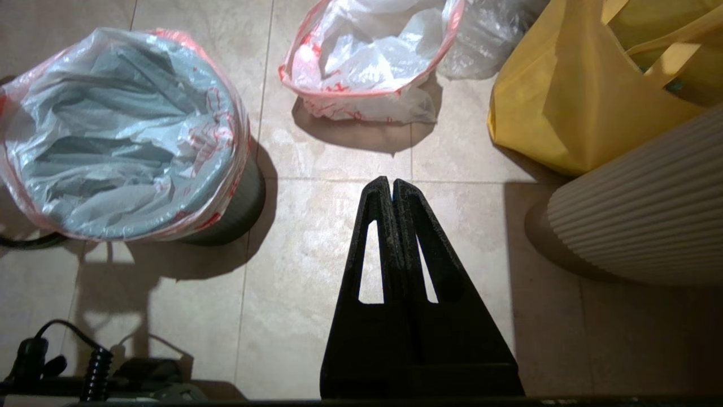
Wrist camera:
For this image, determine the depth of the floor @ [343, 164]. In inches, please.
Measured from the camera, the floor @ [343, 164] is 28.0 inches away.
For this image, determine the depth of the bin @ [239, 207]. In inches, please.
Measured from the camera, the bin @ [239, 207] is 23.0 inches away.
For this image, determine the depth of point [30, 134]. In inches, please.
Measured from the camera, point [30, 134] is 17.1 inches away.
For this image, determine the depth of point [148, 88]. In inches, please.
Measured from the camera, point [148, 88] is 20.5 inches away.
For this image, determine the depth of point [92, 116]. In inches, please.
Measured from the camera, point [92, 116] is 19.5 inches away.
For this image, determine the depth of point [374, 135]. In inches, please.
Measured from the camera, point [374, 135] is 28.6 inches away.
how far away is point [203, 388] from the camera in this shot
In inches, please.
The distance from the camera to point [203, 388] is 24.3 inches.
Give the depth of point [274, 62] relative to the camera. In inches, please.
Looking through the camera, point [274, 62] is about 29.7 inches away.
